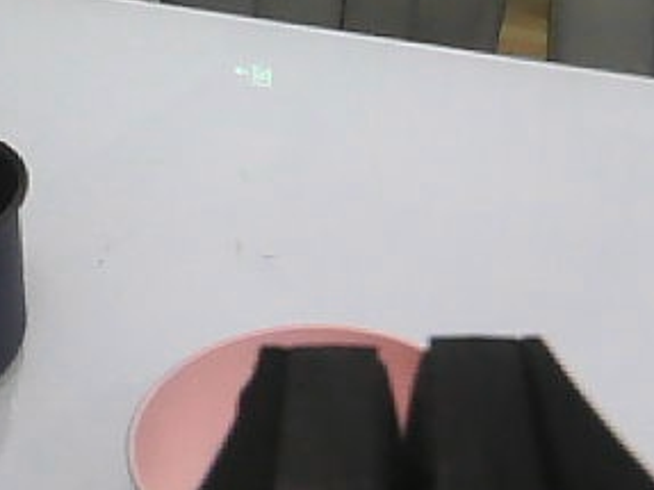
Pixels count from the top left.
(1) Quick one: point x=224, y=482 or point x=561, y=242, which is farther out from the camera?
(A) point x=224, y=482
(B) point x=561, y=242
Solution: (B)
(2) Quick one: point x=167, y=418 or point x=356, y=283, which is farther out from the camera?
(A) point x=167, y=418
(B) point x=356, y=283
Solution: (B)
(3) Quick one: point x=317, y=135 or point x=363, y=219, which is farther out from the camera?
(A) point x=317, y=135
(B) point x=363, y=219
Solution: (A)
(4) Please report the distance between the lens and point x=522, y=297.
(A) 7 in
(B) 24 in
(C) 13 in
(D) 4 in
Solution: (B)
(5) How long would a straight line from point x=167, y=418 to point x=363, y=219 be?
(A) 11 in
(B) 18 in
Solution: (A)
